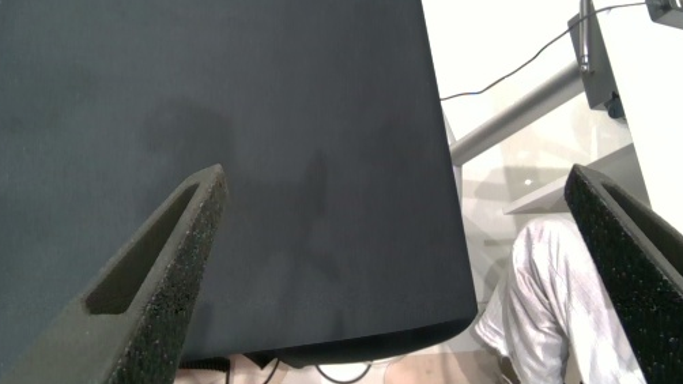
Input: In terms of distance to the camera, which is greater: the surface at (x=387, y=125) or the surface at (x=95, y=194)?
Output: The surface at (x=387, y=125)
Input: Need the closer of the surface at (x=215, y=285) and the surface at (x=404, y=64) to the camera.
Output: The surface at (x=215, y=285)
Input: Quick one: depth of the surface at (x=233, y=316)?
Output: 323mm
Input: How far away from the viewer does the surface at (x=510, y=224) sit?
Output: 1277mm
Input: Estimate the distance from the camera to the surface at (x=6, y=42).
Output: 325mm
